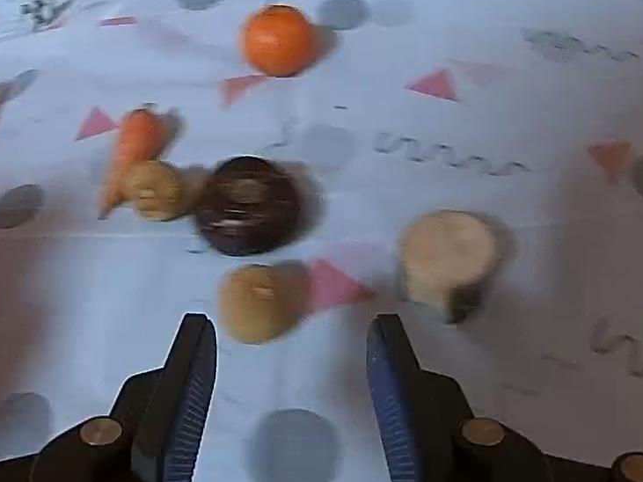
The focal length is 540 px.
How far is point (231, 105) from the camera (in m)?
0.280
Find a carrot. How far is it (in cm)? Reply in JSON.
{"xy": [133, 147], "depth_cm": 25.2}
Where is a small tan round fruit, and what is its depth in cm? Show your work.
Position in the image: (260, 303)
Endpoints: (241, 268), (267, 341)
Span in the image = √((267 - 241)² + (341 - 268)²) = 77 px
Physical span ≈ 2.7 cm
Depth = focal length · physical span / span in the image = 540 · 2.7 / 77 = 18.9 cm
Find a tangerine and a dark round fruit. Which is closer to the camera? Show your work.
Tangerine: at (278, 39), depth ≈ 27.2 cm
Dark round fruit: at (250, 206), depth ≈ 20.4 cm
Compare the depths: 20.4 < 27.2
Answer: dark round fruit
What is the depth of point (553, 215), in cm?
20.1
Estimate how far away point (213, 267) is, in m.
0.212
